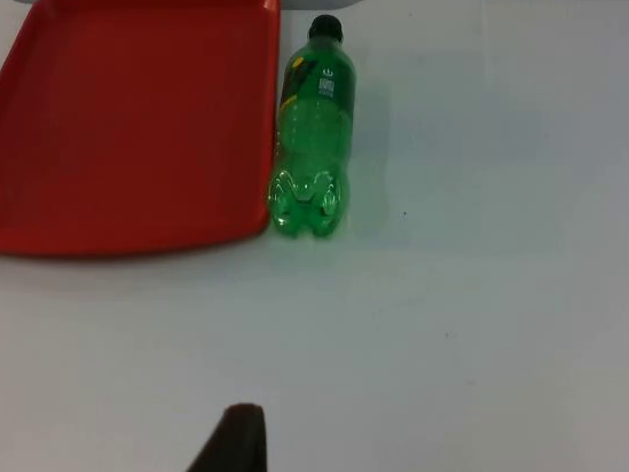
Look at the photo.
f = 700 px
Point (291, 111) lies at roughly 535 mm from the camera.
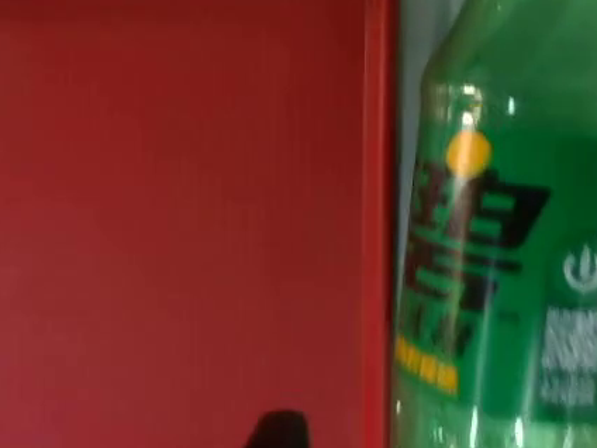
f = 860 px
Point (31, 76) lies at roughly 264 mm from the camera.
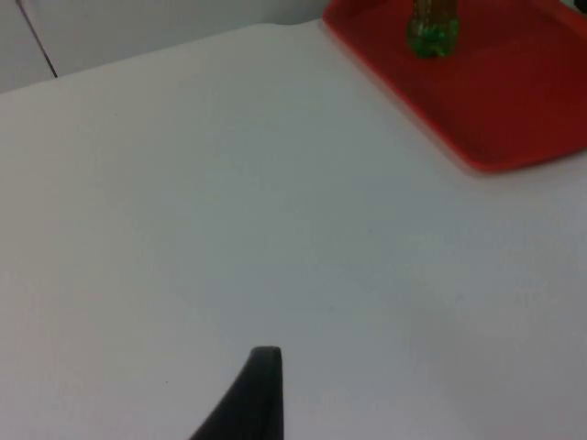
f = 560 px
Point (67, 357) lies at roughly 445 mm from the camera.
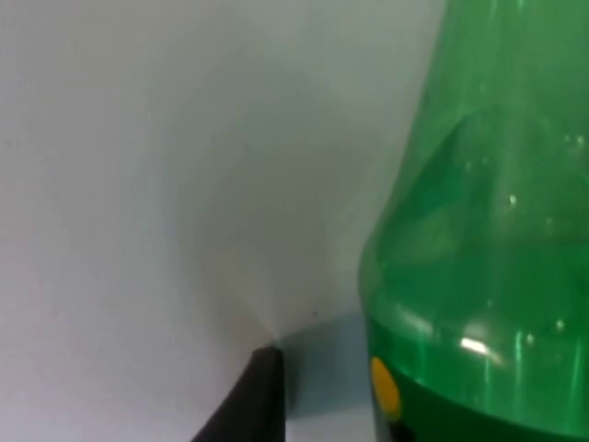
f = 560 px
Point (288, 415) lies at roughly 125 mm from the camera.
